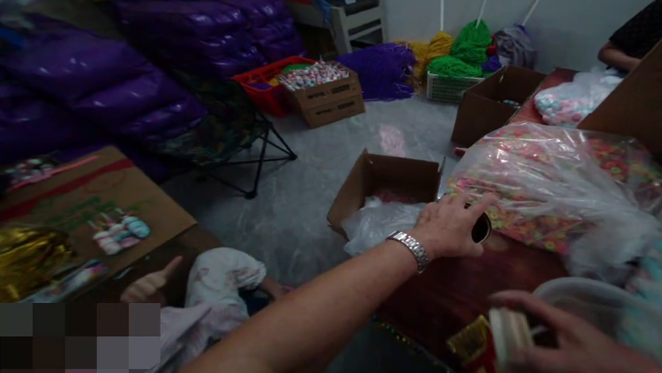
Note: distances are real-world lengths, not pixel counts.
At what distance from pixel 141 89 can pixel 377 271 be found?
4.630 ft

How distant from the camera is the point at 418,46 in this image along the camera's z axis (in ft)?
5.649

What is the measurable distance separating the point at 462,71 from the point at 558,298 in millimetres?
1562

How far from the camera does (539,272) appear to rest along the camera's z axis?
0.400 metres

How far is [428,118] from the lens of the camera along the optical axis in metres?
1.591

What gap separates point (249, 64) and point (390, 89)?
0.978m

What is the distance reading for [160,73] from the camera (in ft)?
4.060

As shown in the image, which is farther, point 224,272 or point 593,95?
point 224,272

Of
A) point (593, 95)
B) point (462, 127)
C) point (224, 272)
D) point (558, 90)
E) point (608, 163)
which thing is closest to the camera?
point (608, 163)

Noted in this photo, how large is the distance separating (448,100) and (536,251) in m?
1.598

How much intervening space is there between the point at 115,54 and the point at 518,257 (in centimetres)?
168.3

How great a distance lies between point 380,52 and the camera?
166.2 centimetres

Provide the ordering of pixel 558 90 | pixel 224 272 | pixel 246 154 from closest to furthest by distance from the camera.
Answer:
pixel 558 90
pixel 224 272
pixel 246 154

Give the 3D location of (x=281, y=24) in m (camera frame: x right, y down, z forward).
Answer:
(-0.363, -1.498, 1.699)

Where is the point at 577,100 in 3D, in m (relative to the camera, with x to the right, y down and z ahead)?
(0.651, -0.293, 0.500)

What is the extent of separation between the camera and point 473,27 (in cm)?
124.4

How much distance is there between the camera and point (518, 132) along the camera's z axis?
1.745 feet

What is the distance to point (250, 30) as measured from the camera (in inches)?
64.21

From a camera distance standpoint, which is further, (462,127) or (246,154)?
(246,154)

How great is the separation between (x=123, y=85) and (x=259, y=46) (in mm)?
927

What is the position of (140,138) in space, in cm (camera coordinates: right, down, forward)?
(-79.5, -30.0, 134.5)

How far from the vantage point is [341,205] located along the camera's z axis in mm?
959

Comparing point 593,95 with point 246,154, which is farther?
point 246,154
